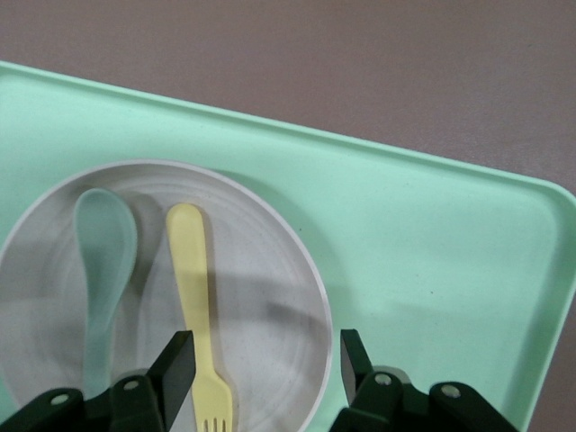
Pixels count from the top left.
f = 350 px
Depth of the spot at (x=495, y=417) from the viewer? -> I'd say 9.2 cm.
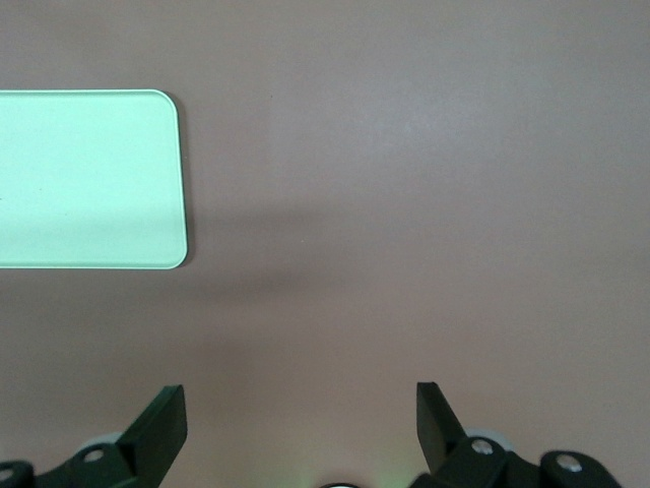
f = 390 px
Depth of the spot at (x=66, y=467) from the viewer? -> I'd say 9.9 cm.
